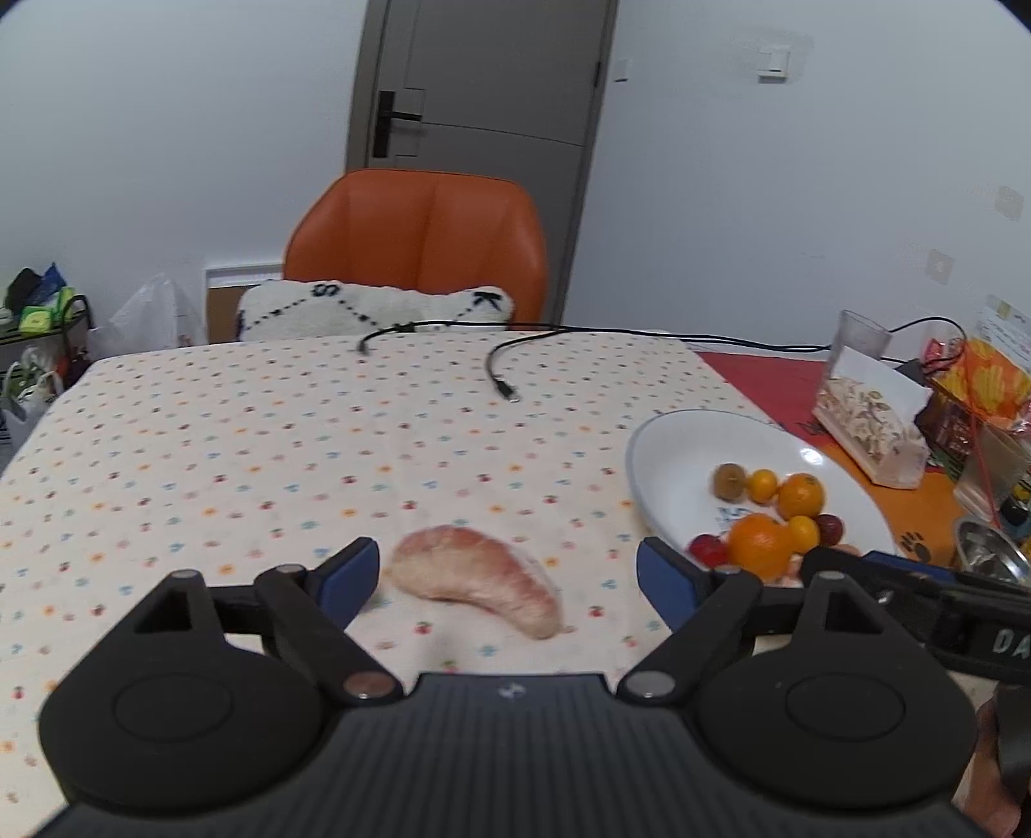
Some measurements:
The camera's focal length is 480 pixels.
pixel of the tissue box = [867, 429]
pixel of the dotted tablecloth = [258, 452]
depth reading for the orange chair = 0.839 metres
